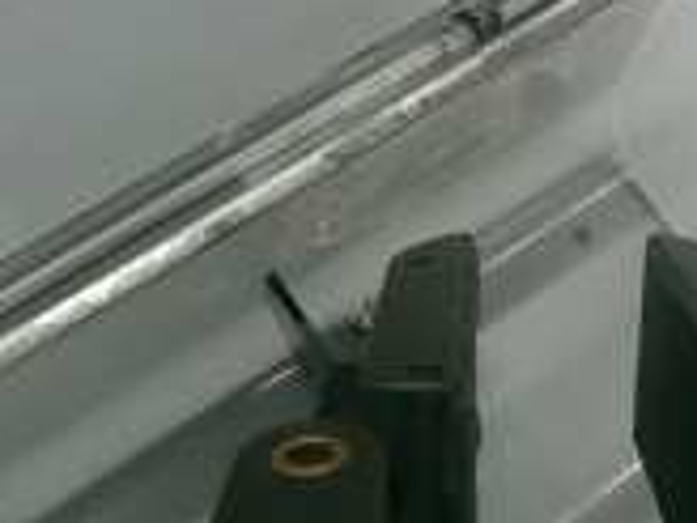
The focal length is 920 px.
I need to know if the spot at pixel column 554, row 116 is closer than 3 inches to the camera. (yes/no)
=> No.
What distance separates the spot at pixel column 622, row 129 from the camera in inches? Round it.
=> The spot at pixel column 622, row 129 sits about 6 inches away.
Distance of the spot at pixel column 567, row 427 from the lens in inches? Round it.
=> 5 inches, roughly.
what depth is the spot at pixel column 65, row 448 at
(in inches) Round it.
=> The depth is 5 inches.
What distance is there between the spot at pixel column 682, row 10 and the spot at pixel column 65, row 448 in inches? Round it.
=> Somewhere around 4 inches.
More than 2 inches between the camera and the spot at pixel column 282, row 287? (yes/no)
=> Yes.
I'd like the distance from the camera to the spot at pixel column 682, row 10. (in inches) Round it.
=> 5 inches, roughly.
